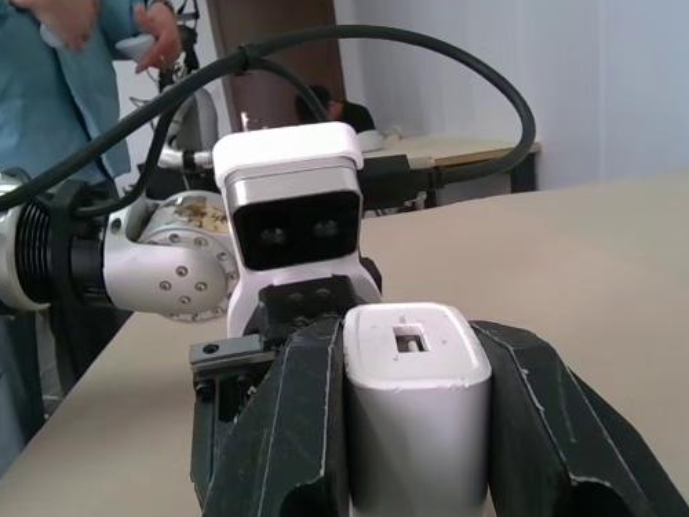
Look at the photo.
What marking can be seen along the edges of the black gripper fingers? The edges of the black fingers have pale, worn scuff lines.
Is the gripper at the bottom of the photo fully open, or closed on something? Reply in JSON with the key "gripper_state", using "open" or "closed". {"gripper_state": "closed"}
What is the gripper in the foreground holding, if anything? It is holding a white block-shaped object with rounded corners and a small rectangular port on top.
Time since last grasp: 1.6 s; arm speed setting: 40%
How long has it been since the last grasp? It has been 1.6 s since the last grasp.
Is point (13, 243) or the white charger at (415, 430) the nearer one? white charger at (415, 430)
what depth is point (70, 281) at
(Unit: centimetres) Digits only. 27.1
